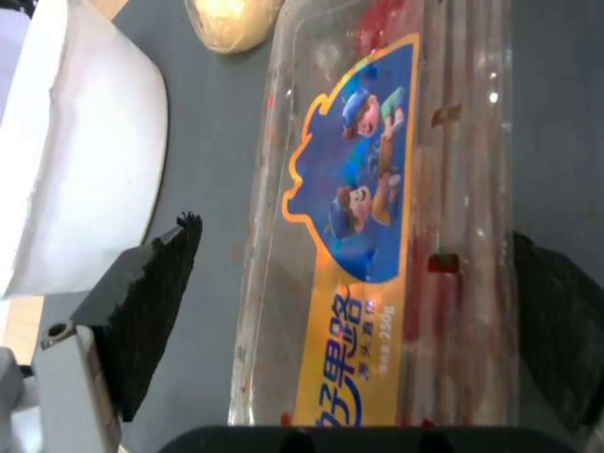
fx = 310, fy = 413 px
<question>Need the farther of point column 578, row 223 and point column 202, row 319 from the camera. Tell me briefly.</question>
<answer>That would be point column 202, row 319.</answer>
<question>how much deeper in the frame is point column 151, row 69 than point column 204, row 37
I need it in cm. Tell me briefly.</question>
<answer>6.1 cm, approximately.</answer>
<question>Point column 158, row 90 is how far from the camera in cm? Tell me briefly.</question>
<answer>27.0 cm.</answer>
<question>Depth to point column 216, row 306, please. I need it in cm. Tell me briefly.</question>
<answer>Roughly 19.7 cm from the viewpoint.</answer>
